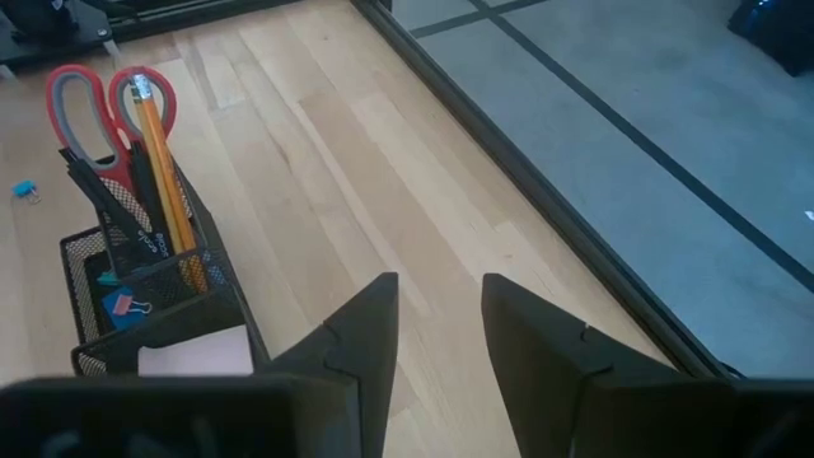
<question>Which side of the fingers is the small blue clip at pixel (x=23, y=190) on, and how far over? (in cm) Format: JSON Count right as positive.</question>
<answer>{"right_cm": -35.8}</answer>
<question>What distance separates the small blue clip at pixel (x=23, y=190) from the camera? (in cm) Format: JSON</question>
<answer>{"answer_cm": 37.1}</answer>
